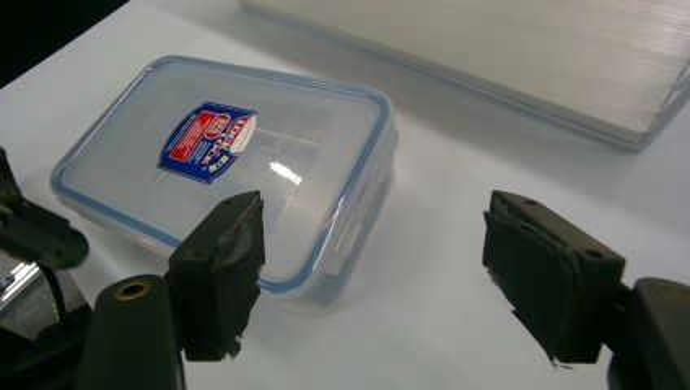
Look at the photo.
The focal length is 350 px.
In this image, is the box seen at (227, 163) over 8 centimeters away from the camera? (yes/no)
Yes.
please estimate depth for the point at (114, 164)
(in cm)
21.2
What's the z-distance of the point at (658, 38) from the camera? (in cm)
23.6
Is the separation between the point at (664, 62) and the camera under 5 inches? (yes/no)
No.
